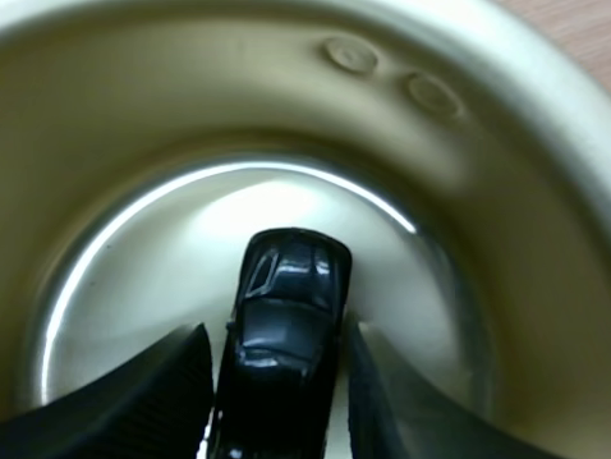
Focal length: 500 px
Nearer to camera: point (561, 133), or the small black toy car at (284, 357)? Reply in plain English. Of the two, point (561, 133) and the small black toy car at (284, 357), the one nearest the camera is point (561, 133).
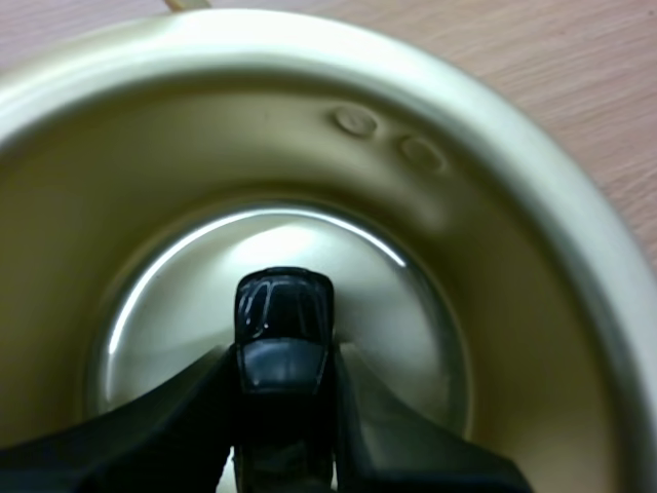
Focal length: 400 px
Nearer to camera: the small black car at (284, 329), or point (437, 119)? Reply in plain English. Of the two, the small black car at (284, 329) and point (437, 119), the one nearest the camera is point (437, 119).
